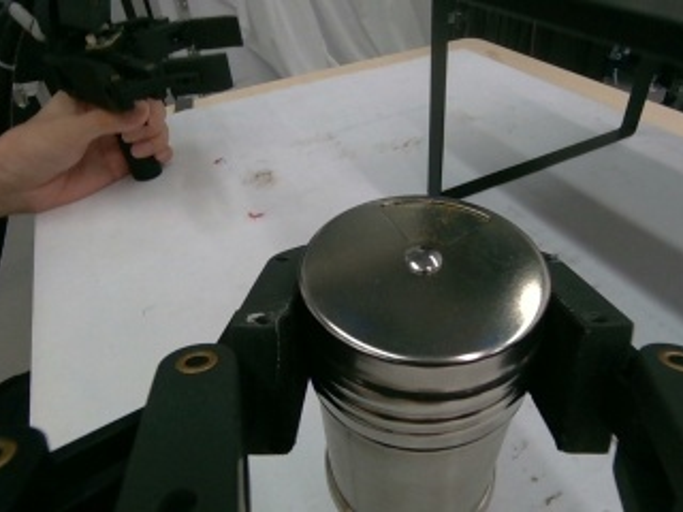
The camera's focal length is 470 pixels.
Operator: What distance separates the lidded stainless steel canister at column 425, row 353 from the camera in mm? A rough figure will do. Just the number.
Robot: 60
Operator: What depth does the camera see the point at column 632, row 203 at in mm? A rough figure will do. Just the number.
Robot: 316
Operator: Say the depth of the point at column 272, row 344. Answer in mm. A rough figure will do. Just the number.
Robot: 67
Operator: What is the distance between the lidded stainless steel canister at column 425, row 353 and the point at column 265, row 35, measured point to point in mm? A rough figure will do. Just the number.
Robot: 1788
Operator: Depth estimate for the point at column 144, row 336, please. Answer in mm. A rough figure will do. Just the number.
Robot: 263
